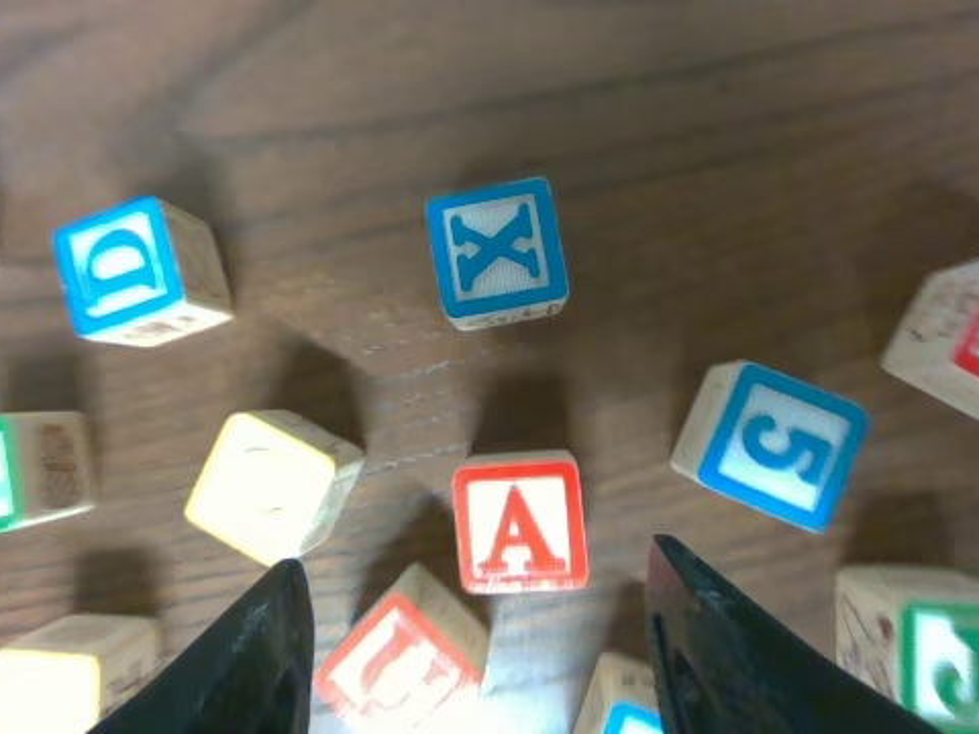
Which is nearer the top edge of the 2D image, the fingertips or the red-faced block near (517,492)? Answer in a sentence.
The red-faced block near (517,492) is nearer the top of the 2D image than the fingertips.
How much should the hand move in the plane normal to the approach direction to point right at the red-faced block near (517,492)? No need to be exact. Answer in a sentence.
The gripper should go 1 cm to the right and 2 cm down.
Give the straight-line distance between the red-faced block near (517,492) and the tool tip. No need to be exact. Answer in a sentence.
Measured from the fingertips, the red-faced block near (517,492) is 6 cm away.
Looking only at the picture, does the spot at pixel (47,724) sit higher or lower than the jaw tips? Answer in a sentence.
The spot at pixel (47,724) is lower in the picture.
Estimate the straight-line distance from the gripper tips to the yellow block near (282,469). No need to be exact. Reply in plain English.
Distance from the fingertips to the yellow block near (282,469): 8 cm.
